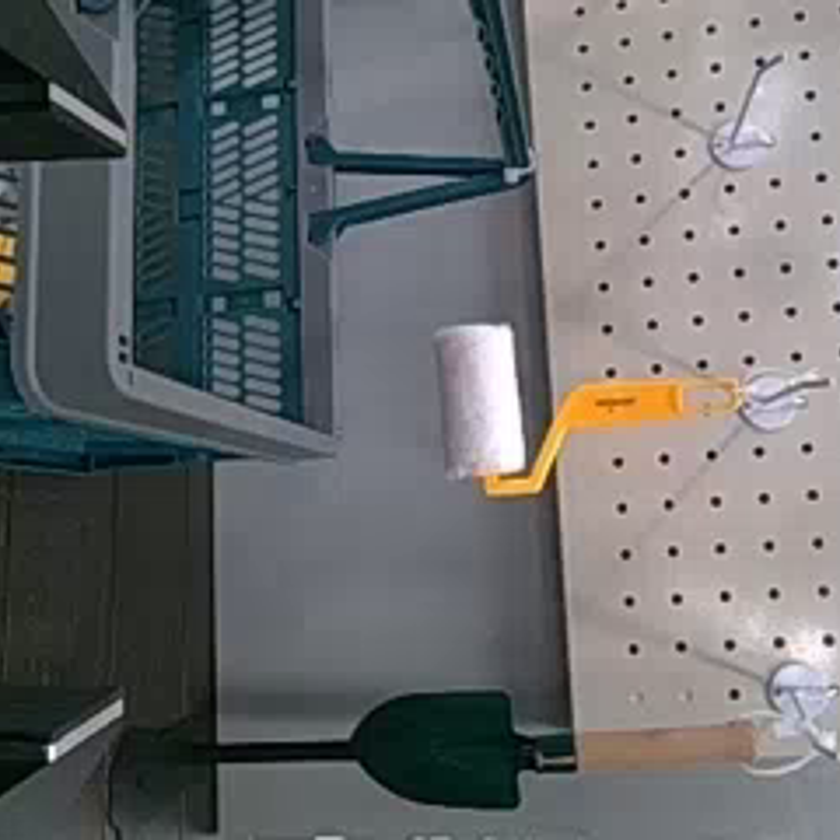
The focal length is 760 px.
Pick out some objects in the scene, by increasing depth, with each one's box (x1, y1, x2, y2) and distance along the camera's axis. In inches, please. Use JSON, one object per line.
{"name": "paint roller", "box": [434, 326, 830, 497], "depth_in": 15.4}
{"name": "yellow object", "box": [483, 378, 746, 497], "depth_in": 16.0}
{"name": "metal hook", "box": [707, 52, 784, 172], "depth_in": 19.4}

